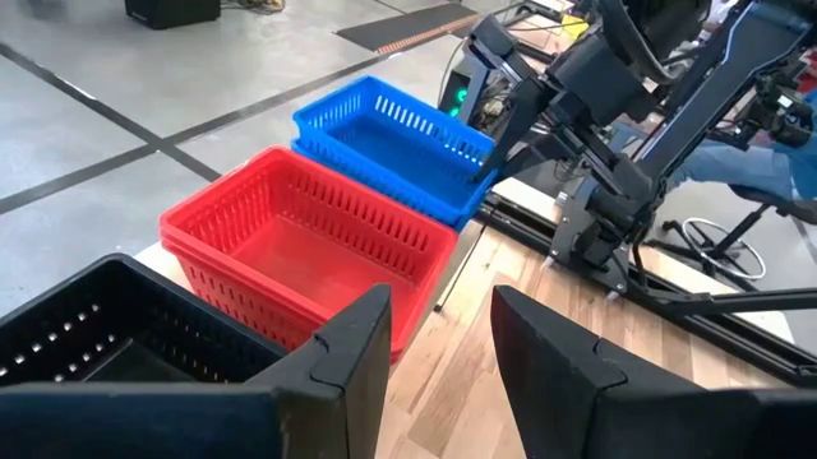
<question>Does the TCP fall short of the basket at 118,327 after 53 mm along its heading? Yes or no?</question>
<answer>yes</answer>
<question>vertical offset, wrist-cam image, gripper line to the basket at 118,327
Use a full sentence.</question>
<answer>In the tool frame, the up-or-down offset from the tool line to the basket at 118,327 is 73 mm down.</answer>
<question>Would the gripper have to move left or right to meet the basket at 118,327? Use a full sentence.</question>
<answer>To line up with the basket at 118,327, the gripper must shift left.</answer>
